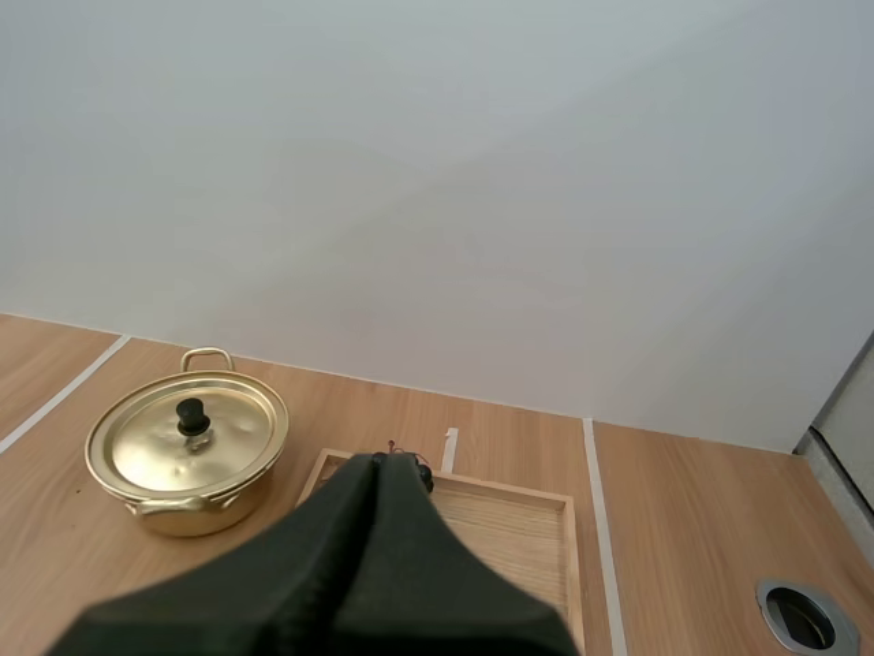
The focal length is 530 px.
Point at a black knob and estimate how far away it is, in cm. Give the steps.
Position in the image: (193, 424)
Edge pixels: (191, 398), (194, 435)
Size in pixels = √((194 − 191)² + (435 − 398)²) = 37 px
True size ≈ 3.4 cm
Distance from the camera = focal length × true size / size in pixels = 530 × 3.4 / 37 = 48.7 cm
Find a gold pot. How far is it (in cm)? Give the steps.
Position in the image: (186, 450)
Edge pixels: (130, 510), (260, 381)
Size in pixels = √((260 − 130)² + (510 − 381)²) = 183 px
True size ≈ 16.6 cm
Distance from the camera = focal length × true size / size in pixels = 530 × 16.6 / 183 = 48.1 cm
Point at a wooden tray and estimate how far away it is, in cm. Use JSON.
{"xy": [516, 529], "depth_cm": 50.9}
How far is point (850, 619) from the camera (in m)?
0.47
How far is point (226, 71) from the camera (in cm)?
49.9
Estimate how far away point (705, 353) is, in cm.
59.5
